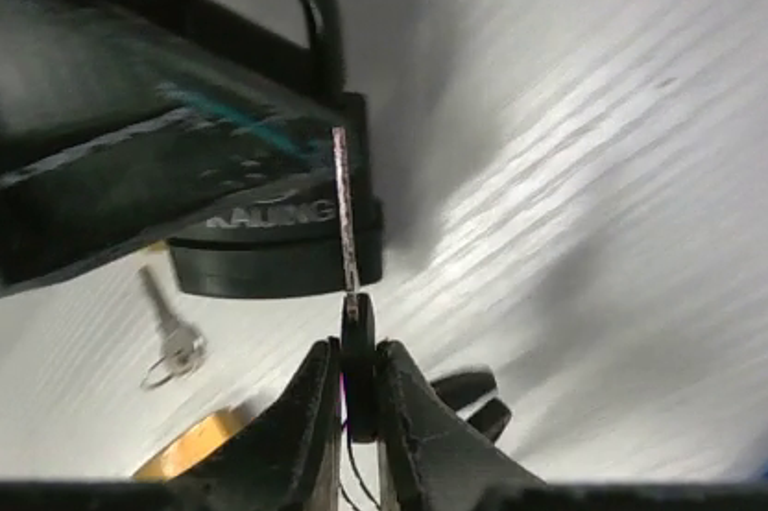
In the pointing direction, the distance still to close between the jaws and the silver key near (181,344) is 6cm.
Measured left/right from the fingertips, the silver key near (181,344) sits 7cm to the left.
